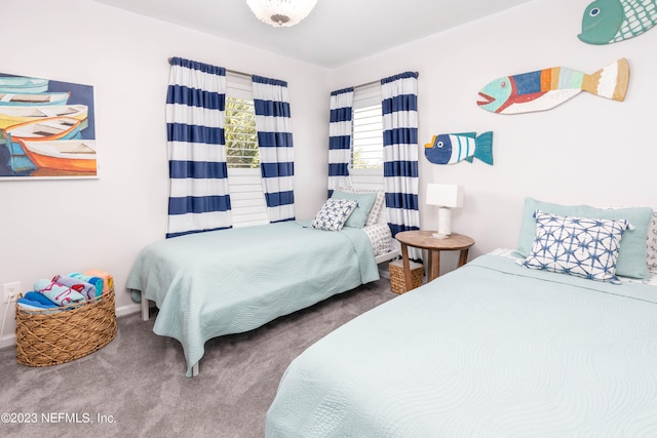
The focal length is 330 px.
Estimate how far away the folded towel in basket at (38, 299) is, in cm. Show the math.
Edges: (23, 298), (55, 304)
Physical size: about 20.6 cm
Size in the image = sqrt((55 - 23)^2 + (304 - 298)^2) = 33 px
Distance = focal length * physical size / size in the image = 330 * 20.6 / 33 = 206.0 cm
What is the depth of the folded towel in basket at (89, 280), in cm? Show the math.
Edges: (72, 272), (101, 294)
Physical size: about 24.5 cm
Size in the image = sqrt((101 - 72)^2 + (294 - 272)^2) = 36 px
Distance = focal length * physical size / size in the image = 330 * 24.5 / 36 = 224.6 cm
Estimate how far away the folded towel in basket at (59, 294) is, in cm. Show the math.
Edges: (36, 283), (83, 302)
Physical size: about 32.4 cm
Size in the image = sqrt((83 - 36)^2 + (302 - 283)^2) = 51 px
Distance = focal length * physical size / size in the image = 330 * 32.4 / 51 = 209.6 cm
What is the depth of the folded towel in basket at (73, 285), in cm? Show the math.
Edges: (55, 276), (95, 297)
Physical size: about 29.6 cm
Size in the image = sqrt((95 - 55)^2 + (297 - 276)^2) = 45 px
Distance = focal length * physical size / size in the image = 330 * 29.6 / 45 = 217.1 cm
